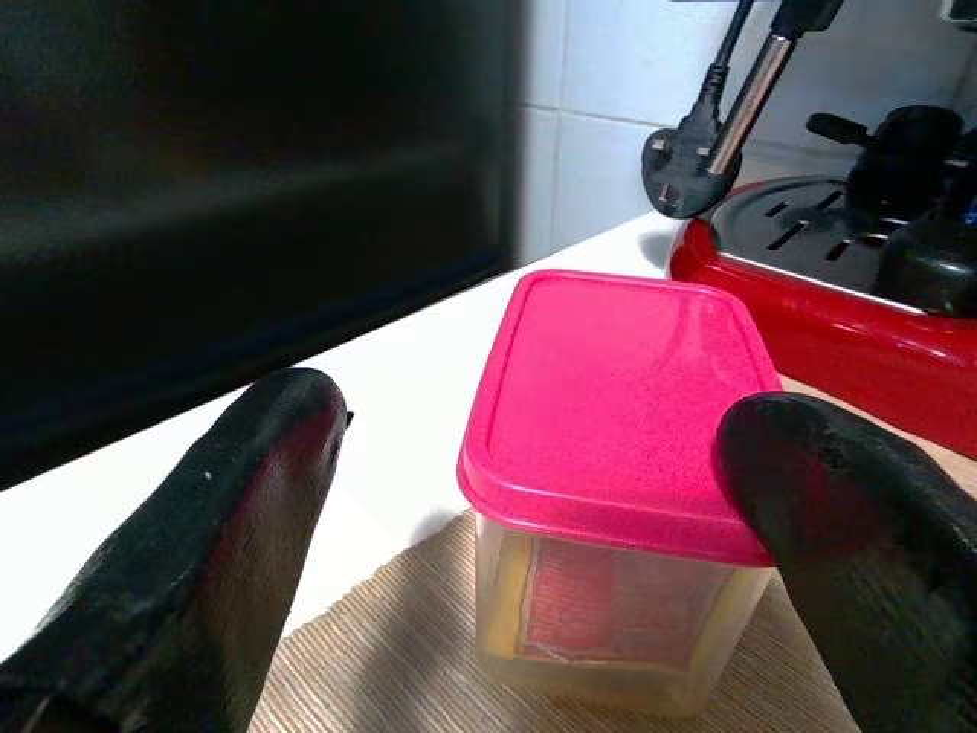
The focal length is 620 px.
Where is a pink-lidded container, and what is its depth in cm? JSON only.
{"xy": [626, 573], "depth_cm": 11.0}
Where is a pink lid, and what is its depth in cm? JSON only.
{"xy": [612, 377], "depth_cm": 13.4}
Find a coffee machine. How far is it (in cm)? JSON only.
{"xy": [852, 271], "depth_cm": 25.0}
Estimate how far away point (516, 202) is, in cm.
55.3
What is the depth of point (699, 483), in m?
0.106
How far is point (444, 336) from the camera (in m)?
0.285
